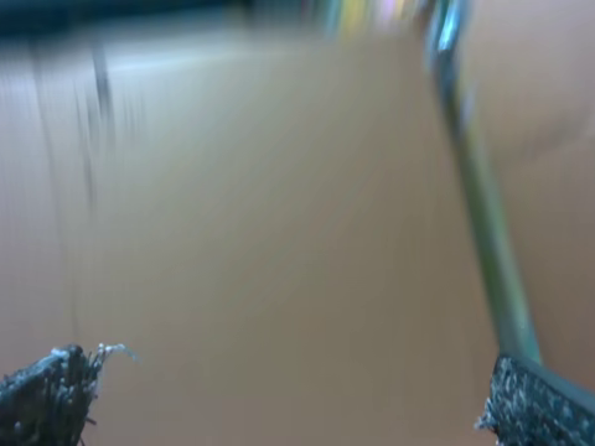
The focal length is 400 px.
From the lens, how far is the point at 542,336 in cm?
69.9

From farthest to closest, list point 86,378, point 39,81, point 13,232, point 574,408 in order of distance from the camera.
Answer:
1. point 39,81
2. point 13,232
3. point 86,378
4. point 574,408

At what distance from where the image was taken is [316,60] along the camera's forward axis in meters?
0.722

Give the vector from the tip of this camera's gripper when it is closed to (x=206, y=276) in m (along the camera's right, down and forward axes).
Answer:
(-0.144, 0.051, 0.545)

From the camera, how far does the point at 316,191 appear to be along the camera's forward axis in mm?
686

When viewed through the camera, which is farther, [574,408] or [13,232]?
[13,232]

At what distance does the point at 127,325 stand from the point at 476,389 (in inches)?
23.10

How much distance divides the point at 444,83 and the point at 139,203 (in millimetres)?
587

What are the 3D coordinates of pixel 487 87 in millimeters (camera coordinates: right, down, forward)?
(331, -236, 693)

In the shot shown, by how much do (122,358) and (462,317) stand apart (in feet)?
1.844

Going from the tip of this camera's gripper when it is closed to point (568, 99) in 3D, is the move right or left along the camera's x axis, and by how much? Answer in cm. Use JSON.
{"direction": "right", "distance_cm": 37.2}

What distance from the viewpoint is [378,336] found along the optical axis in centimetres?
67.0

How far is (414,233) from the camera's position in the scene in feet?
2.304

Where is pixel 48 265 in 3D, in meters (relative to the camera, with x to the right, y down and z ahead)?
(-0.377, 0.065, 0.606)

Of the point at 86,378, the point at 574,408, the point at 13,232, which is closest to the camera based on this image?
the point at 574,408

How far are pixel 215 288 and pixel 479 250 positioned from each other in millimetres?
466

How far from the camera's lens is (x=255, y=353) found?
635 millimetres

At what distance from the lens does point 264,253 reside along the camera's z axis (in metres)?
0.659

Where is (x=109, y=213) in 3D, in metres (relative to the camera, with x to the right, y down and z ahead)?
(-0.295, -0.015, 0.631)

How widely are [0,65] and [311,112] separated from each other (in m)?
0.510

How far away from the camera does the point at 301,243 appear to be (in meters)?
0.670

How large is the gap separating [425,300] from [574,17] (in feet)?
1.494

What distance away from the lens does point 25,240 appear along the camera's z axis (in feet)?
1.987

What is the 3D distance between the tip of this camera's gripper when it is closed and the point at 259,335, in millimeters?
567

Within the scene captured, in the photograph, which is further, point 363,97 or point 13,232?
point 363,97

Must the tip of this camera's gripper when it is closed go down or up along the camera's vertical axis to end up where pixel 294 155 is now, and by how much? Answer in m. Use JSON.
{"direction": "up", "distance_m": 0.150}
